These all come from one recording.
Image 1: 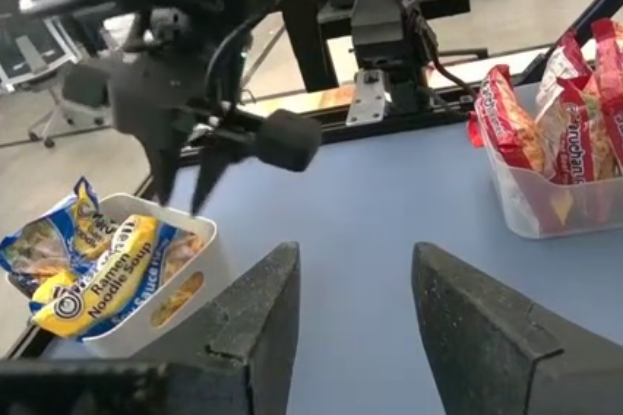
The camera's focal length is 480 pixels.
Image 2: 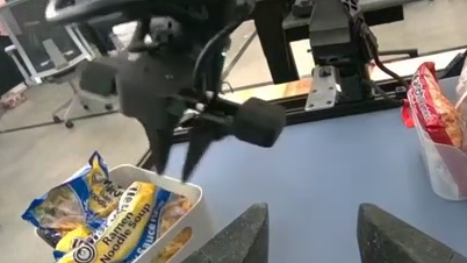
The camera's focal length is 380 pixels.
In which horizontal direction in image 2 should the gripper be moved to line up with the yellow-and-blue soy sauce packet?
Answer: left
